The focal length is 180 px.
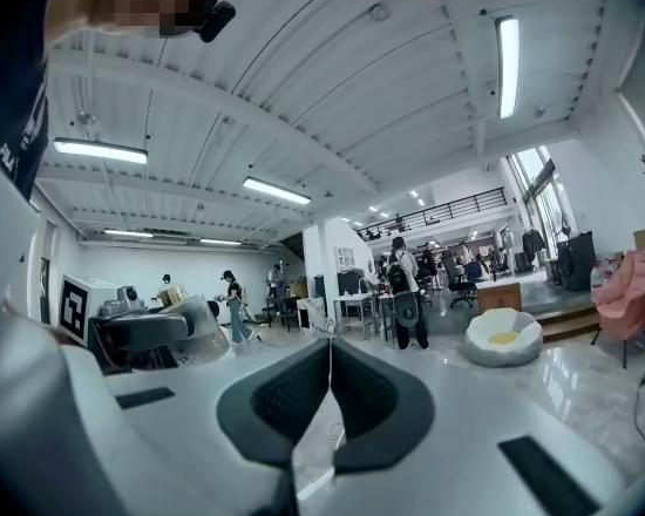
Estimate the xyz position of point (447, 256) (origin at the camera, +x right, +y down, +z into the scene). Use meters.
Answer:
(2.583, -0.012, 3.204)

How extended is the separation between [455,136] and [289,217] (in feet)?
11.82

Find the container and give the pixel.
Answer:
(205, 324)

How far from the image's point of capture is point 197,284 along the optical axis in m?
4.80

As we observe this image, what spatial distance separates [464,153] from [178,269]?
7339 mm

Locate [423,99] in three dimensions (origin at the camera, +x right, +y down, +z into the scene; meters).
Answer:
(1.107, -1.744, 1.354)

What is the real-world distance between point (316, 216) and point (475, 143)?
362.2 centimetres

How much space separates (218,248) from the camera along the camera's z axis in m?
5.20

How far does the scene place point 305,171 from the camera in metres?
2.69

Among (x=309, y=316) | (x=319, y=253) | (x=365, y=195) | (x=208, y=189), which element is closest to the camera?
(x=208, y=189)

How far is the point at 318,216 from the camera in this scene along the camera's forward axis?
435.3 centimetres

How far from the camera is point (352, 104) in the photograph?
4.909ft

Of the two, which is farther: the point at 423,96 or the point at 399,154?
the point at 399,154

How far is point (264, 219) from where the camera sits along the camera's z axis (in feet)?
14.59

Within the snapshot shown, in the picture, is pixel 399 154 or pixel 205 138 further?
pixel 399 154

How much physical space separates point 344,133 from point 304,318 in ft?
12.11

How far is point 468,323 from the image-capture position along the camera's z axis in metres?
2.27

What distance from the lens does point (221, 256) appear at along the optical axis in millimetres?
5308
